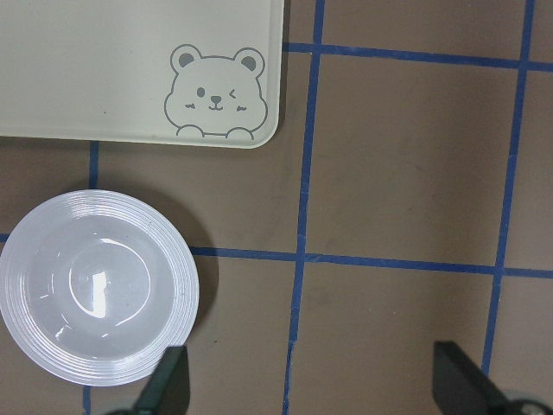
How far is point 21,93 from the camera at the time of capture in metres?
0.448

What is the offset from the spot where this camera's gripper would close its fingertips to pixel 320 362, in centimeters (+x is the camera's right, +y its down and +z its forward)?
(3.9, 13.0, 32.7)

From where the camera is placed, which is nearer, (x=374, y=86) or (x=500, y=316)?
(x=374, y=86)

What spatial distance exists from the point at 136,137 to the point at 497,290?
458 mm

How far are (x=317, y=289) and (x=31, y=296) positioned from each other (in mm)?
325

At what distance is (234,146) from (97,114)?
158 mm

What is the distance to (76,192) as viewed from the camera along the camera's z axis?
1.409ft

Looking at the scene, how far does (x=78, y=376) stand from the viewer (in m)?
0.456

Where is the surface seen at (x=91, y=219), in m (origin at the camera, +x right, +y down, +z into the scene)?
(-0.205, 0.013, 0.441)

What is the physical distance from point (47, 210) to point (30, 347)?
157 millimetres

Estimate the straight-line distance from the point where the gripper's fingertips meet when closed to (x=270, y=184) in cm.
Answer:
31.6

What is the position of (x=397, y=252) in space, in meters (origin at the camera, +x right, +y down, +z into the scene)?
(0.141, 0.053, 0.473)

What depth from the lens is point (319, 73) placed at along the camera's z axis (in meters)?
0.451

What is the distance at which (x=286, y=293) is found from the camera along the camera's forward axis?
1.567 ft

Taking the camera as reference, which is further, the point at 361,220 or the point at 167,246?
the point at 361,220

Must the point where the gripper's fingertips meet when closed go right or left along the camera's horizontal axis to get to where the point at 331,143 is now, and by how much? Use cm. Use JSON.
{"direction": "right", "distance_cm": 4.9}

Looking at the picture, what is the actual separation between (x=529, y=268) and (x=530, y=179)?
0.106 meters

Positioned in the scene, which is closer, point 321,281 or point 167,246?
point 167,246

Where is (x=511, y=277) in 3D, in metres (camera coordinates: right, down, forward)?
(0.278, 0.084, 0.477)

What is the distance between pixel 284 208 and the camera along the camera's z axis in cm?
46.7

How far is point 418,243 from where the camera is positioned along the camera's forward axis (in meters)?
0.472

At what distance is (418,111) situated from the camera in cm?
45.6

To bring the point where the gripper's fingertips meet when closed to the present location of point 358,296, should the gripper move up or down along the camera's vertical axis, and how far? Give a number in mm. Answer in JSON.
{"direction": "down", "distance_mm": 48}

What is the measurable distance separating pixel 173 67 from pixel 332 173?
0.703 feet

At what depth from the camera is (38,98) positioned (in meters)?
0.449
